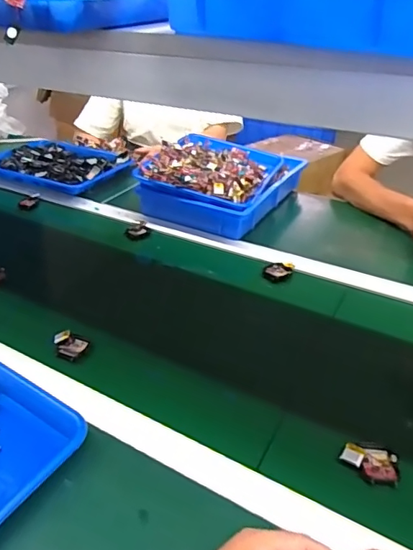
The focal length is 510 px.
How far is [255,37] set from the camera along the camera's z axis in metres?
0.32

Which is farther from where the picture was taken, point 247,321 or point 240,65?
point 247,321

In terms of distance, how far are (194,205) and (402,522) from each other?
22.66 inches

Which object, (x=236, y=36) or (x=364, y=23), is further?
(x=236, y=36)

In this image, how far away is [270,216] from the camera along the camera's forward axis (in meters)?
1.05

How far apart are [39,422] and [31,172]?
2.258 feet

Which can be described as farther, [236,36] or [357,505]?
[357,505]

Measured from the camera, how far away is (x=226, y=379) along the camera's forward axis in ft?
2.78

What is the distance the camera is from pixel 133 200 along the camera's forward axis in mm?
1112

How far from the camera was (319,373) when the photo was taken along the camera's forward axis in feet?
3.85

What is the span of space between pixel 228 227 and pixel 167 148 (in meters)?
0.27

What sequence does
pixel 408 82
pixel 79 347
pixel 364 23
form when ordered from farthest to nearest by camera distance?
pixel 79 347
pixel 408 82
pixel 364 23

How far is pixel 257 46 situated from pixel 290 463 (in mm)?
416

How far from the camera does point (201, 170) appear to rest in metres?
0.99

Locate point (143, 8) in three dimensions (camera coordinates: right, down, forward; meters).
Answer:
(-0.051, -0.217, 0.387)

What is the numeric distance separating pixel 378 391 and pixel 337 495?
64.8cm

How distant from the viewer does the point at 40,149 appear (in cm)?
119.9

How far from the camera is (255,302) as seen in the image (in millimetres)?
842

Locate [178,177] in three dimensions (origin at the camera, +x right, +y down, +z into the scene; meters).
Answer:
(-0.058, -0.191, 0.954)

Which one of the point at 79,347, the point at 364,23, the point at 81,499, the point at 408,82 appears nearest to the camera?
the point at 364,23

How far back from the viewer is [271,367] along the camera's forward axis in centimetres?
86.6

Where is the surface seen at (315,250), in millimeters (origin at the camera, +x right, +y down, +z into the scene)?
(203, -54, 1007)

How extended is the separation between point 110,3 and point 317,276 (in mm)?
584
